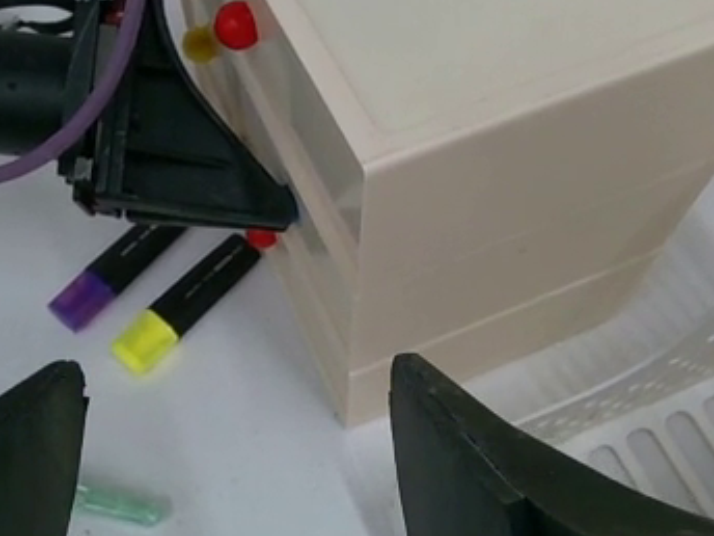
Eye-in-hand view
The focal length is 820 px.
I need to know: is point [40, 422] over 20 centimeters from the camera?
No.
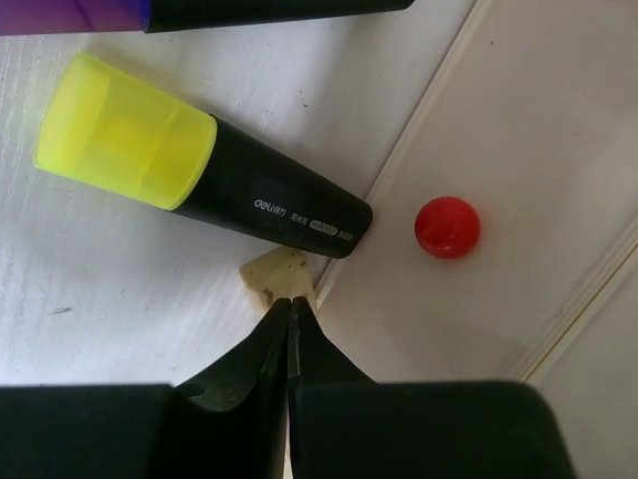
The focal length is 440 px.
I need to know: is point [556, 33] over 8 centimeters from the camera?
Yes.
